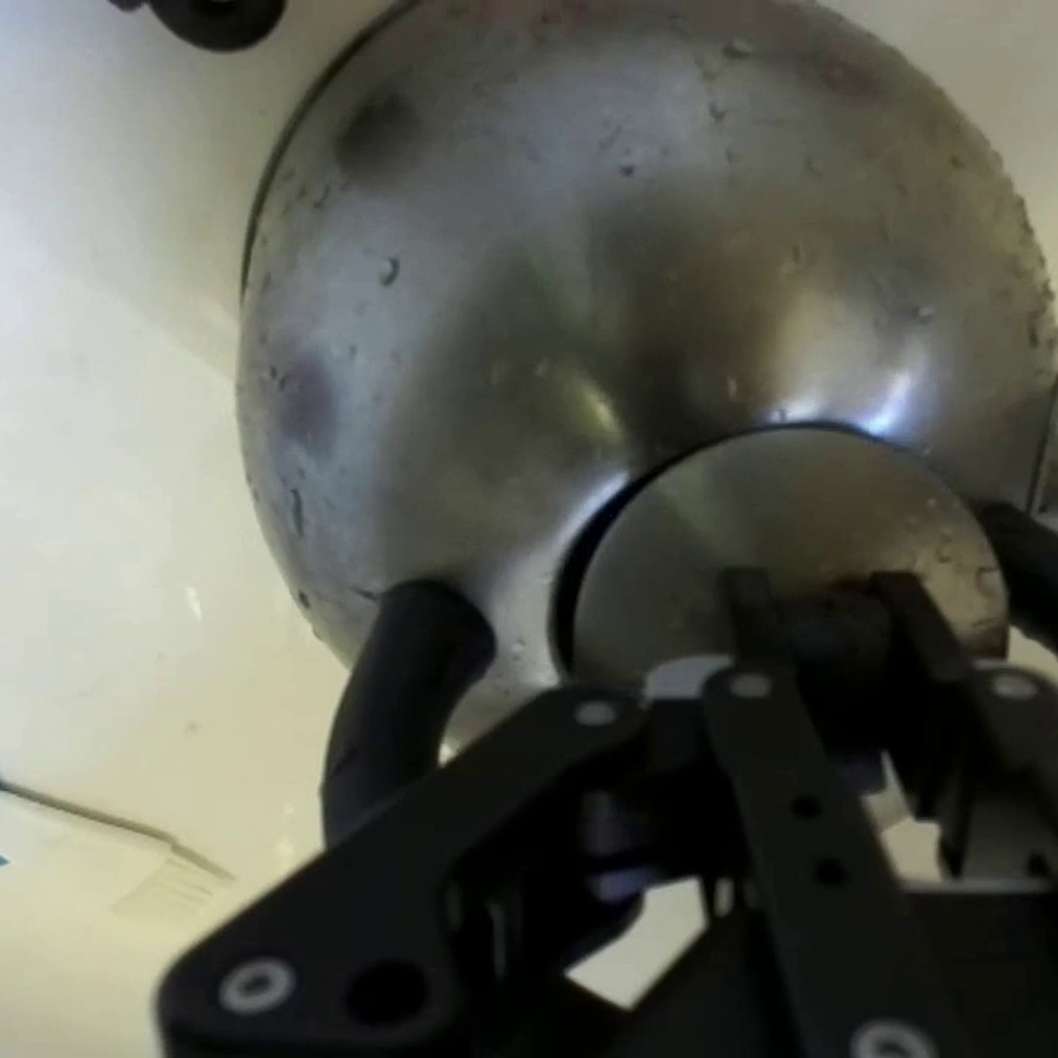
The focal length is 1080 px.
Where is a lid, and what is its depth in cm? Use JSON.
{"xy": [773, 506], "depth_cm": 15.3}
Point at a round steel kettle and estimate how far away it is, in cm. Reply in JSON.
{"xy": [612, 265], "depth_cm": 15.6}
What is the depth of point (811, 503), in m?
0.154
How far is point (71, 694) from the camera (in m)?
0.333
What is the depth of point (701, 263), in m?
0.156
